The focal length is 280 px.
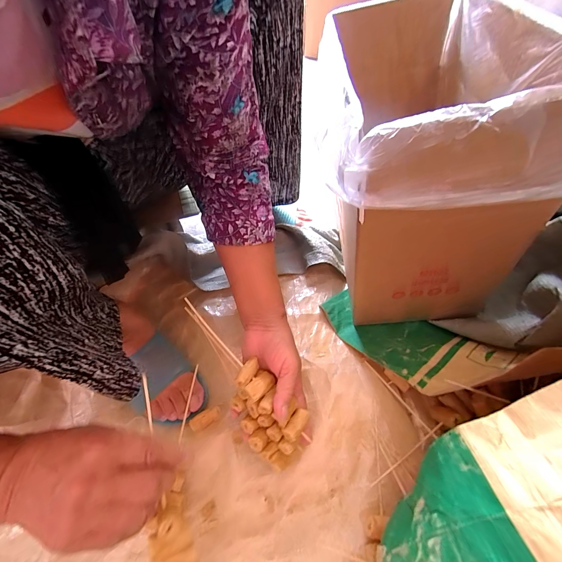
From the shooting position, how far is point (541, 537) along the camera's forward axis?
0.157 m

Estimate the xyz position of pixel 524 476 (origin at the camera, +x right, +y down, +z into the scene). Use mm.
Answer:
(154, 123, 174)

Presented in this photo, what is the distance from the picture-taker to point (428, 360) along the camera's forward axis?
393 mm

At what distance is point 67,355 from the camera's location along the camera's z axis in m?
0.226

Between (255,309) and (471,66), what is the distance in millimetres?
450

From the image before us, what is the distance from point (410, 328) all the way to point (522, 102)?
1.107ft

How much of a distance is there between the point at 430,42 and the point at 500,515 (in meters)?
0.621

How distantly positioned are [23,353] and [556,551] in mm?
344

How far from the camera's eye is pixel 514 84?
0.316 m

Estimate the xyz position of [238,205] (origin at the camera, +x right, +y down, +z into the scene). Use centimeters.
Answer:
(-4.9, -8.9, 32.2)

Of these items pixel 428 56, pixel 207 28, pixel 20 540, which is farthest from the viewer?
pixel 428 56

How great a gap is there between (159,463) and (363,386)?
0.909ft

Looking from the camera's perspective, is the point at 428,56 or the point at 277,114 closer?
the point at 277,114

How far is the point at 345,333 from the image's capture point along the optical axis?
1.492 feet

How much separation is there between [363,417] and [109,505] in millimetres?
292

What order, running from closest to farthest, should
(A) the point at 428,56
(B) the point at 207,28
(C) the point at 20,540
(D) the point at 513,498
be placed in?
1. (D) the point at 513,498
2. (B) the point at 207,28
3. (C) the point at 20,540
4. (A) the point at 428,56

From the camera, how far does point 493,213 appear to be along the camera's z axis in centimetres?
26.4

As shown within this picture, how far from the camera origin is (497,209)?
260 mm

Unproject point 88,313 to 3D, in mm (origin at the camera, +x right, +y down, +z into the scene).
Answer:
(-210, 35, 301)

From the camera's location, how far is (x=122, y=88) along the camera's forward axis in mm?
218

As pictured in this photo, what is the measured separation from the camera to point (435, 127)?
20.0 centimetres

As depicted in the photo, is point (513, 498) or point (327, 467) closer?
point (513, 498)
